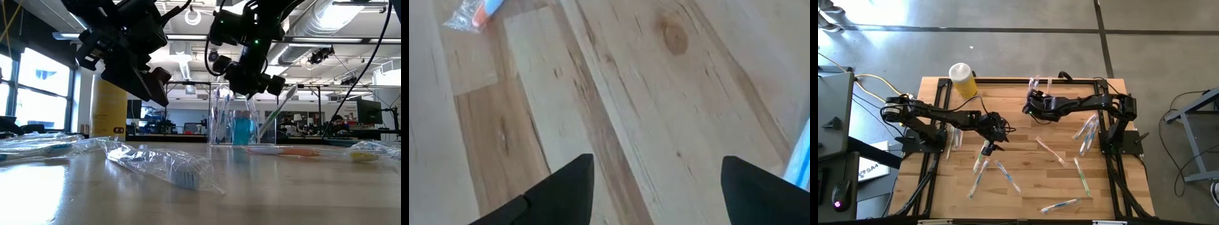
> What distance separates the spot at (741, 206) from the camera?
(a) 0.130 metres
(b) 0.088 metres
b
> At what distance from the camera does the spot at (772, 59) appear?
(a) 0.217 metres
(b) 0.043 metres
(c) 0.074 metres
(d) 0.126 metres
a
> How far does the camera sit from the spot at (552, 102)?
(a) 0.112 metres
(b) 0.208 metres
b
